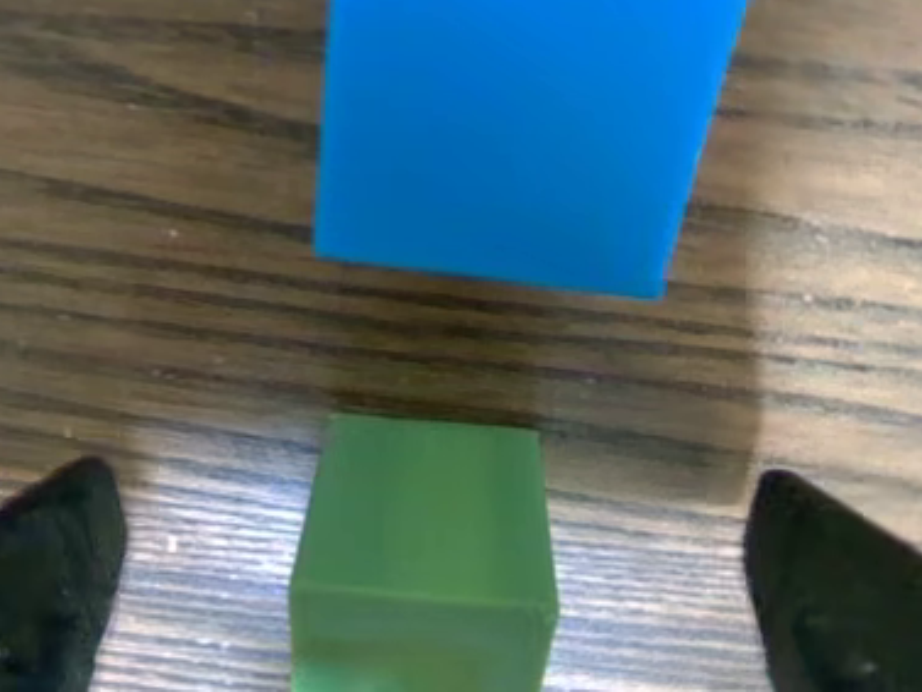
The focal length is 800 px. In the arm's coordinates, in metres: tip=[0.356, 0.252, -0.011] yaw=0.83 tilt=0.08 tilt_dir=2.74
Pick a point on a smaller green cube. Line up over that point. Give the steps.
Smaller green cube: at (426, 544)
Where the gripper would land: (432, 506)
Offset right in the picture ≈ 0.000 m
Offset up in the picture ≈ 0.009 m (measured parallel to the ground, though from here the point appears below the landing spot)
Picture right, in the arm's axes = (cos(yaw), sin(yaw)) = (cos(0.83), sin(0.83)) = (0.675, 0.738)
Picture up, in the arm's axes = (-sin(yaw), cos(yaw)) = (-0.738, 0.675)
Move = offset right × picture right + offset up × picture up = 0.000 × (0.675, 0.738) + 0.009 × (-0.738, 0.675) = (-0.007, 0.006) m
Goal = tip + move = (0.356, 0.252) + (-0.007, 0.006) = (0.349, 0.258) m
Length of the move = √((-0.007)² + 0.006²) = 0.009 m
Lined up already (within 0.02 m)? 0.009 < 0.02, so yes
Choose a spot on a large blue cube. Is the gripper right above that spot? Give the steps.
Large blue cube: at (534, 81)
Where the gripper would land: (432, 506)
Offset right in the picture ≈ 0.007 m
Offset up in the picture ≈ 0.058 m
Picture right, in the arm's axes = (cos(yaw), sin(yaw)) = (cos(0.83), sin(0.83)) = (0.675, 0.738)
Picture up, in the arm's axes = (-sin(yaw), cos(yaw)) = (-0.738, 0.675)
Move = offset right × picture right + offset up × picture up = 0.007 × (0.675, 0.738) + 0.058 × (-0.738, 0.675) = (-0.038, 0.044) m
Goal = tip + move = (0.356, 0.252) + (-0.038, 0.044) = (0.318, 0.296) m
Length of the move = √((-0.038)² + 0.044²) = 0.058 m
Lined up (within 0.02 m)? 0.058 ≥ 0.02, so no
